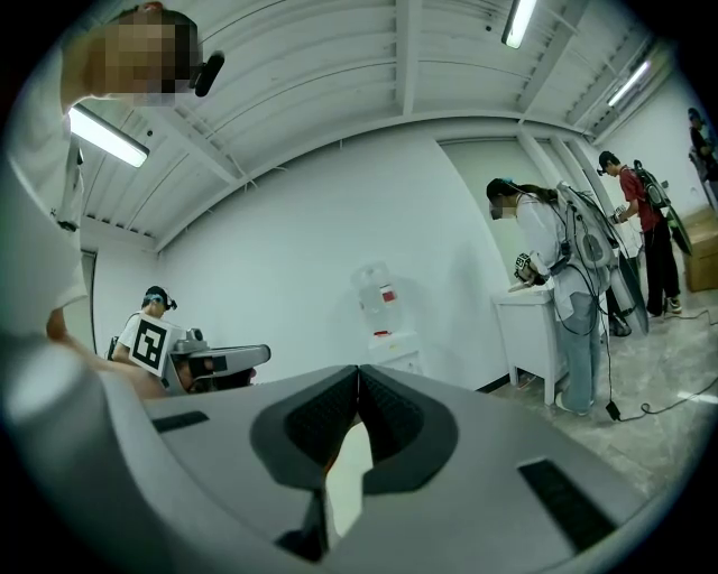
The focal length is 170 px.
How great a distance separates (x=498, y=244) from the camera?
1.333 m

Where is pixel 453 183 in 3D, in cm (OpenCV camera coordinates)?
(87.6, -91.4, 130.8)

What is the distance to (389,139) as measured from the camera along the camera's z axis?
4.696 ft

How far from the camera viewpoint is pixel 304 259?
1.407 meters

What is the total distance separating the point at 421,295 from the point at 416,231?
0.523 m

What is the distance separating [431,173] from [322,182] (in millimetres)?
1038

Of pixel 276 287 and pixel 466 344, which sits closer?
pixel 466 344

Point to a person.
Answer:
(555, 259)

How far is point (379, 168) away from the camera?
140.7 centimetres

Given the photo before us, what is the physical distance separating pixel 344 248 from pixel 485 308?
126.6 centimetres

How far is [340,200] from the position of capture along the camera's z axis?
142.2cm

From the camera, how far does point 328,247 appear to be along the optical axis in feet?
4.560

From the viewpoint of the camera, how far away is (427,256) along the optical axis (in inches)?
50.38

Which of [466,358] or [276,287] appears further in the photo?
[276,287]

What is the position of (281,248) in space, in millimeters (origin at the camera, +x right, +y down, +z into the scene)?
(-721, -307, 1450)

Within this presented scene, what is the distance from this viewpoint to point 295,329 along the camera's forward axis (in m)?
1.355

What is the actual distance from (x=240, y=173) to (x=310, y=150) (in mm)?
775

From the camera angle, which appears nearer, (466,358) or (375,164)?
(466,358)
